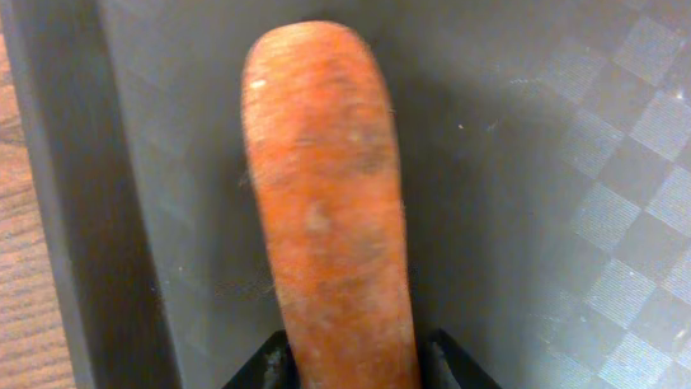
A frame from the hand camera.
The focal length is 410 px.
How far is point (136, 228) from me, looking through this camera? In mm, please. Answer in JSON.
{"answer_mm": 106}
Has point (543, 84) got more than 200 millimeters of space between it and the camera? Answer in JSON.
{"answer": false}
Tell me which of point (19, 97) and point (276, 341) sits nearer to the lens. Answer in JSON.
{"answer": "point (276, 341)"}
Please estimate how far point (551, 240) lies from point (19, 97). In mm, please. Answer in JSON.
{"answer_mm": 137}
